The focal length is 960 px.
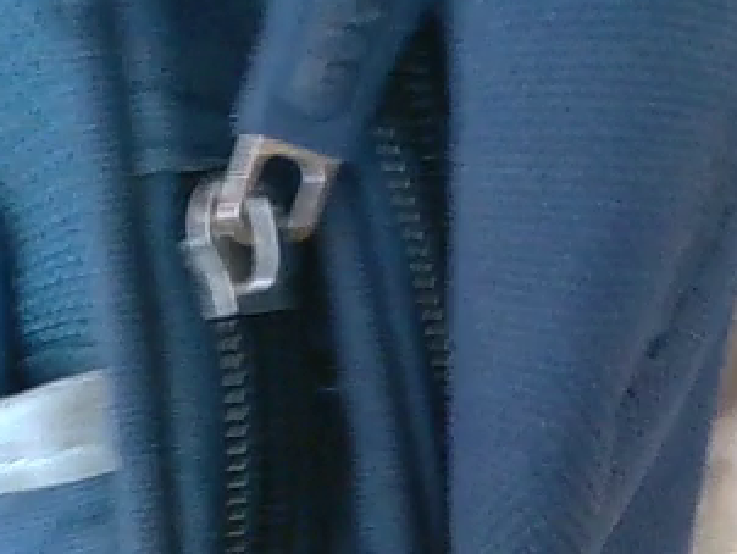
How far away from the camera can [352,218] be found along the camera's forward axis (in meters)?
0.107

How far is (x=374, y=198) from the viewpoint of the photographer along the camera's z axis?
10.6 centimetres

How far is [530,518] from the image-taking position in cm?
6.9

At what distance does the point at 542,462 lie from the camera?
0.070m

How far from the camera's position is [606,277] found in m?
0.071

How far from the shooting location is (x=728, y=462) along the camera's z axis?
0.113 m
